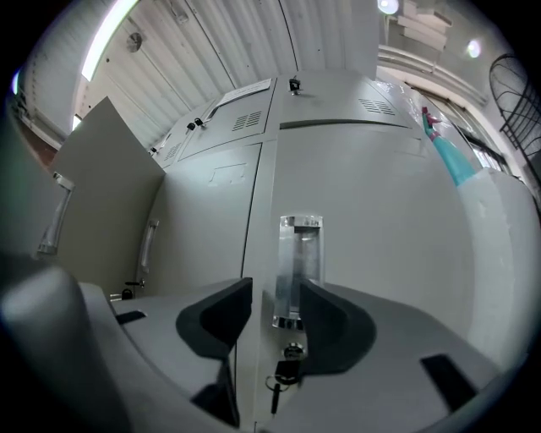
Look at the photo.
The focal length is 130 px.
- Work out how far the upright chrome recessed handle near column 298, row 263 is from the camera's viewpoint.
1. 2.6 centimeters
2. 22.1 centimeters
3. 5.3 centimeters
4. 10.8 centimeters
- 4.
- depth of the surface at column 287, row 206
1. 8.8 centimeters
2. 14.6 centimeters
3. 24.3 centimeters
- 2.
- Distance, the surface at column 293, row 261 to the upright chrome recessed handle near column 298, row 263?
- 0.5 centimeters
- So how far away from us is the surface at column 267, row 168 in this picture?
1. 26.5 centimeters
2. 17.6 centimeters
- 2.
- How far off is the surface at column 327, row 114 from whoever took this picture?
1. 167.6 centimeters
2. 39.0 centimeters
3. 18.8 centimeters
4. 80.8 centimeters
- 3.
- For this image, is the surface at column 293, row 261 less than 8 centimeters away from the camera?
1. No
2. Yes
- 1.
